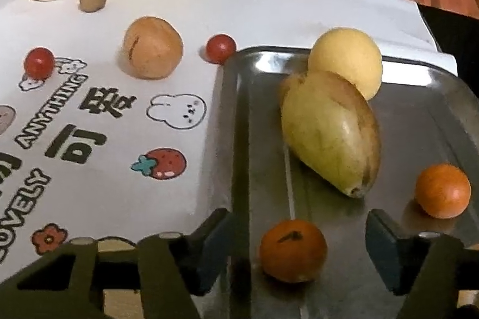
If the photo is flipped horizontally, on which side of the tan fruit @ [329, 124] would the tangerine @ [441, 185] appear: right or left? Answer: left
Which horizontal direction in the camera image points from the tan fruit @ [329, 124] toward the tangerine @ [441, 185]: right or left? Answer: right
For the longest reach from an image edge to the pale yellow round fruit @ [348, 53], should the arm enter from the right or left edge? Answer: left
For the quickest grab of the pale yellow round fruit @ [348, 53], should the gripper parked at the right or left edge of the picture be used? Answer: right
